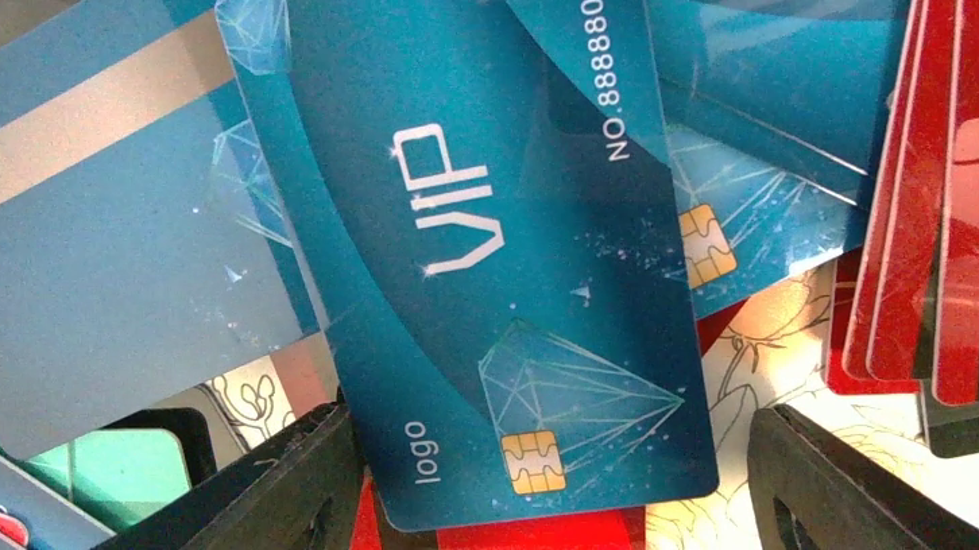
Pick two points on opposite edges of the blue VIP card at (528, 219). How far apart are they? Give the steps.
True span: about 5.2 cm
Edges: (306, 260), (672, 193)
Span in pixels = sqrt((672 - 306)^2 + (260 - 193)^2) = 372 px
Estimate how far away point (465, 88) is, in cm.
7.5
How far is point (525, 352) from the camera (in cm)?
8.4
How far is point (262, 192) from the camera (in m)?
0.083
